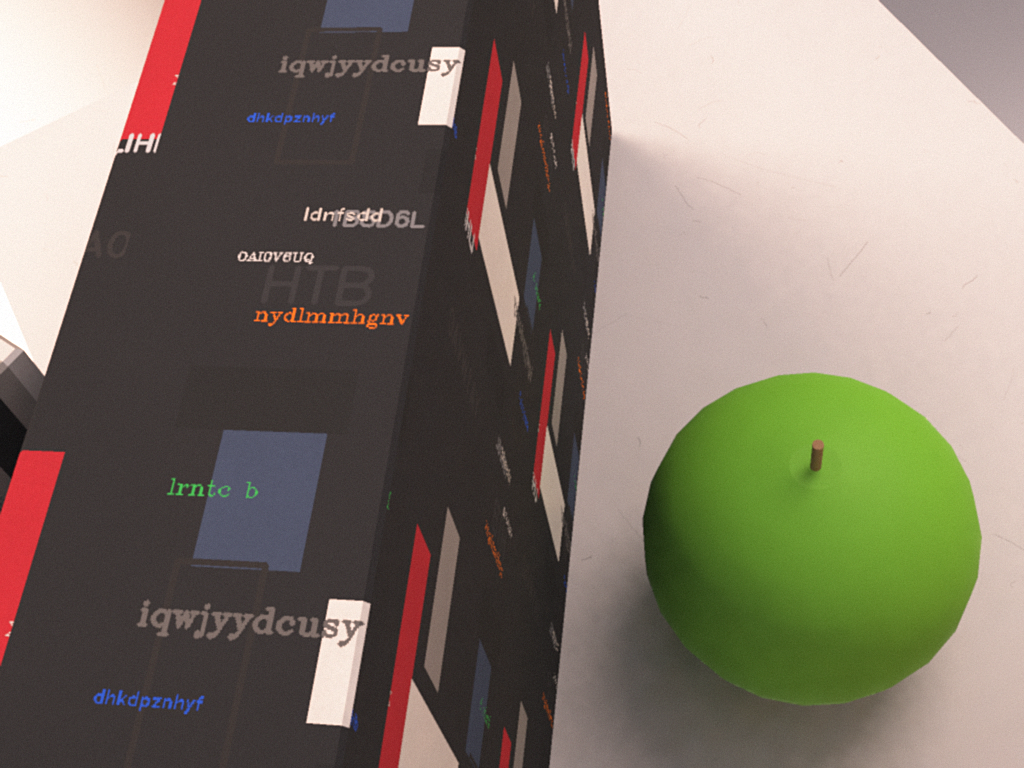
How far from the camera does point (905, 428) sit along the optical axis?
32.9cm

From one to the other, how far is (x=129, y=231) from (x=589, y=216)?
0.210m

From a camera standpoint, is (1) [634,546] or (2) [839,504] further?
(1) [634,546]

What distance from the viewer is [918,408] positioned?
1.334 feet

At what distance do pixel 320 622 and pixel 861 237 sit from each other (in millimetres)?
295

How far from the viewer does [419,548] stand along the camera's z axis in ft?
0.704

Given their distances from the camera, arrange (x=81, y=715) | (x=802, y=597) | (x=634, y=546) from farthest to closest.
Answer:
(x=634, y=546)
(x=802, y=597)
(x=81, y=715)

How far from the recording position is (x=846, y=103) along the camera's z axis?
466 millimetres

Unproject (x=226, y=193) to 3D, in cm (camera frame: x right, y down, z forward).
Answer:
(-4.5, -3.0, 22.6)

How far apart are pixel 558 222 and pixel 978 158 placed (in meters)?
0.168

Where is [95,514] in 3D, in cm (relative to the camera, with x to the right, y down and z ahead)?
(-5.8, 1.8, 19.9)

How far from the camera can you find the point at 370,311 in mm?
211

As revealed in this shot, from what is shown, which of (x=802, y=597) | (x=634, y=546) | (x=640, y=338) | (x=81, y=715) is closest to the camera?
(x=81, y=715)

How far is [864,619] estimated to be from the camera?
314 millimetres

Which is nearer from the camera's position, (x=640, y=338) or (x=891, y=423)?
(x=891, y=423)

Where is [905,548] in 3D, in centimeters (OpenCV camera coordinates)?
(8.6, 3.6, 31.4)

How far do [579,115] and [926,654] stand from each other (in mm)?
165

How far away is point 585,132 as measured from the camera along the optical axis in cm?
40.1

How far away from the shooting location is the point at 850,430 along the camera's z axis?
0.325m

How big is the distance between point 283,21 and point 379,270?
0.187 ft

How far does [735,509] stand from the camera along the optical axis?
32.1 centimetres

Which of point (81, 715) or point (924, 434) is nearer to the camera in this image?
point (81, 715)

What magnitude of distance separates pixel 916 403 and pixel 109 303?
0.259 m
